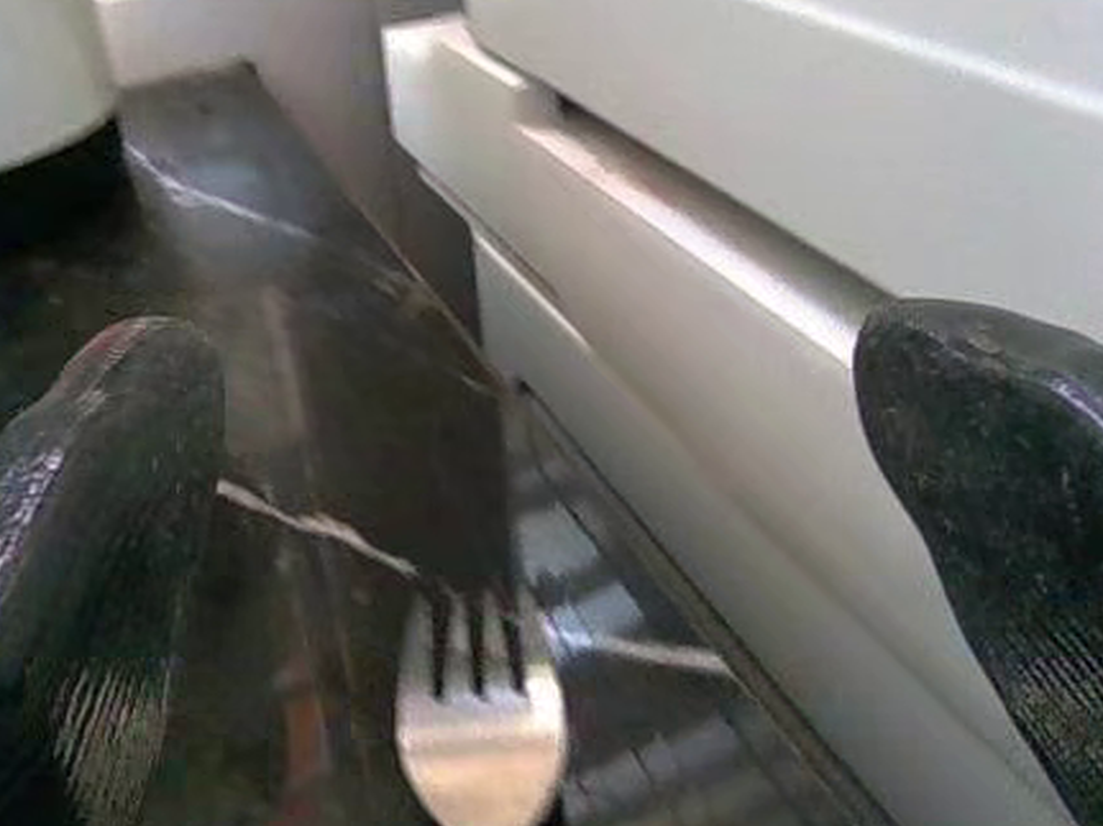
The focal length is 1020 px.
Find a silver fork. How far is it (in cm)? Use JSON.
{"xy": [479, 696], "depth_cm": 16.4}
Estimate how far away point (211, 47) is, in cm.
52.2
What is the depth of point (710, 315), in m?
0.247
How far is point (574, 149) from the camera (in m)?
0.307
